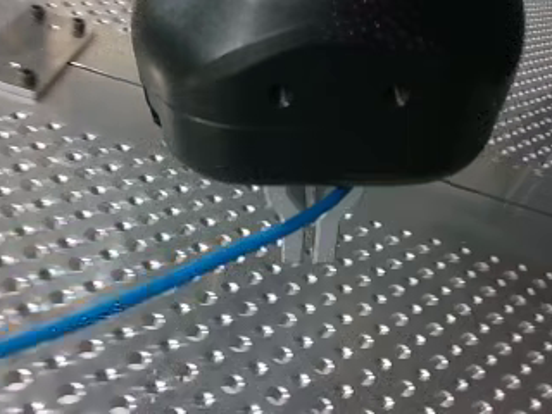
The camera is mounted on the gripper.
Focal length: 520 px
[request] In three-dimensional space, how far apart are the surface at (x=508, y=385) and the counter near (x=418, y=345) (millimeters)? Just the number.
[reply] 48
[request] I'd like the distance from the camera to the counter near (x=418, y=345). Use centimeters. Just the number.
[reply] 26.4
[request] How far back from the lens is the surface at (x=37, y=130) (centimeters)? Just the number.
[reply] 29.8
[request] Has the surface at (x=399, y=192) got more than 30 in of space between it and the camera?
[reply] no
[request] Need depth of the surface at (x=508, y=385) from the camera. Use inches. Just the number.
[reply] 10.3
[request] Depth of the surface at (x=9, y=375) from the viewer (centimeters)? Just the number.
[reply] 19.4
